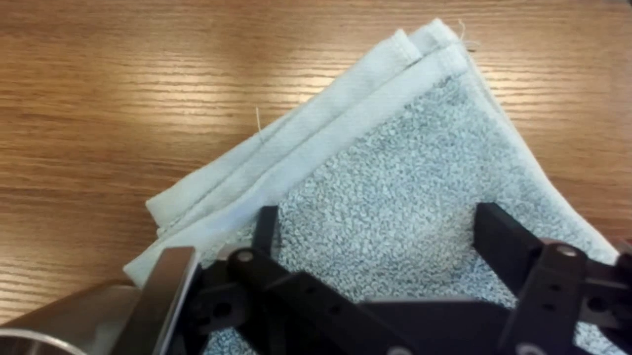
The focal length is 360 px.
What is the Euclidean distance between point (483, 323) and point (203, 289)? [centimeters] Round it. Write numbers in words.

Eight centimetres

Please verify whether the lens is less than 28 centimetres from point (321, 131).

Yes

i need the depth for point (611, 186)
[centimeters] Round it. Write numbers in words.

Seventeen centimetres

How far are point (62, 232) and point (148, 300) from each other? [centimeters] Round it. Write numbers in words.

Twelve centimetres

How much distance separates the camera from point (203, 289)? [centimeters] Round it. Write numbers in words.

Eleven centimetres

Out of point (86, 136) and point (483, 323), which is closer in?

Point (483, 323)

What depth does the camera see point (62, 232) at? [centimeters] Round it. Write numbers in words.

Eighteen centimetres

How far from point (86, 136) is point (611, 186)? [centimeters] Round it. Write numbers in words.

Twenty-five centimetres

